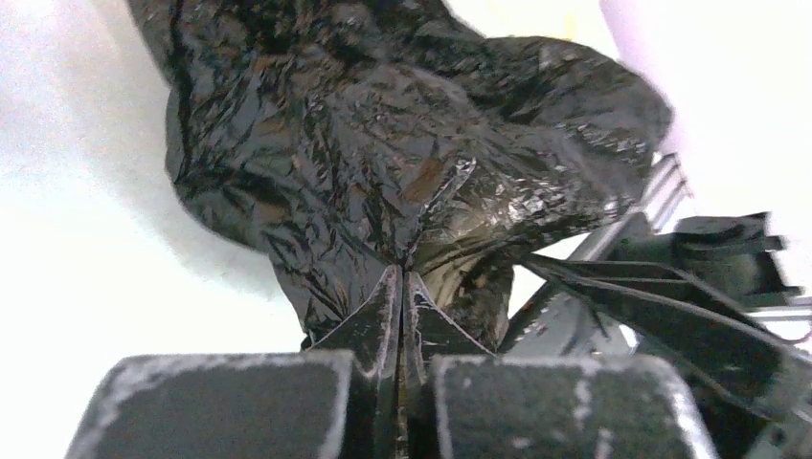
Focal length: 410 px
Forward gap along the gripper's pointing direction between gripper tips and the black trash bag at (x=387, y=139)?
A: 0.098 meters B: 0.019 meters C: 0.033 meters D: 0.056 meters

D: 0.056 meters

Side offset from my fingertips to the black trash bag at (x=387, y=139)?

0.007 meters left

